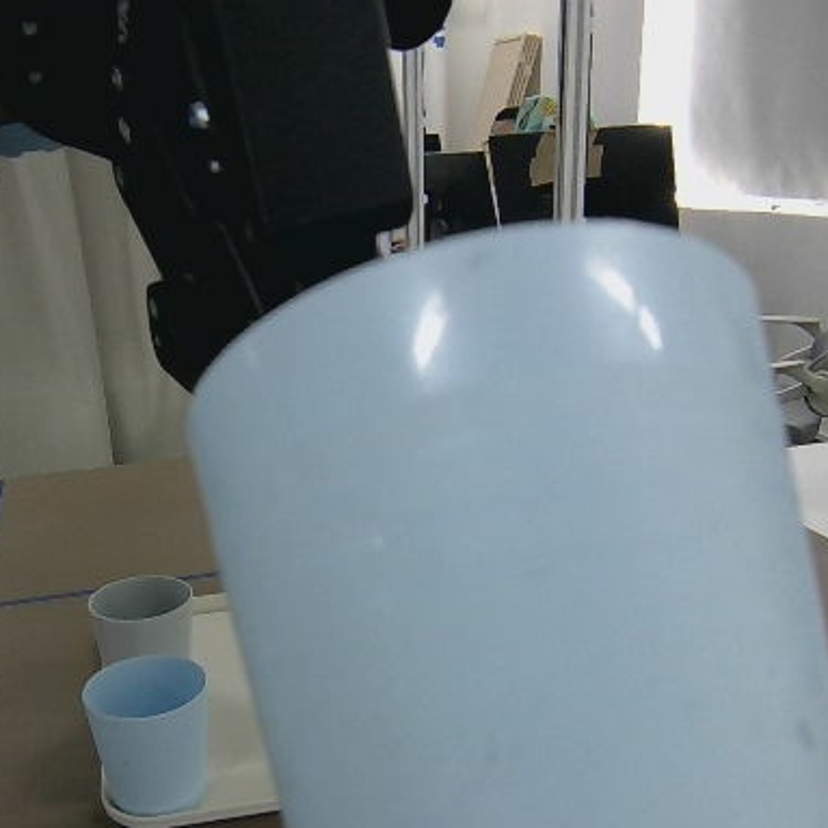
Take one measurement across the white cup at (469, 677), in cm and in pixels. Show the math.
Actual span ~ 9.1 cm
Endpoints: (264, 722), (818, 603)
Span in the image = sqrt((818 - 264)**2 + (722 - 603)**2) = 567 px
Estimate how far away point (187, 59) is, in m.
0.211
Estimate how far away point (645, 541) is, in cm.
14.3
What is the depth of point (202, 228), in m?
0.235
